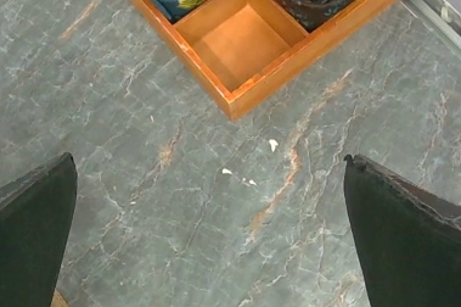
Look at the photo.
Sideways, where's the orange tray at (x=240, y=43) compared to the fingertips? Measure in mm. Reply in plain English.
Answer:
The left/right gap between the gripper fingers and the orange tray at (x=240, y=43) measures 28 mm to the right.
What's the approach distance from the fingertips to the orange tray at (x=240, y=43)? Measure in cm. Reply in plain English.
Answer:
The gripper's remaining advance to be level with the orange tray at (x=240, y=43) is 25.8 cm.
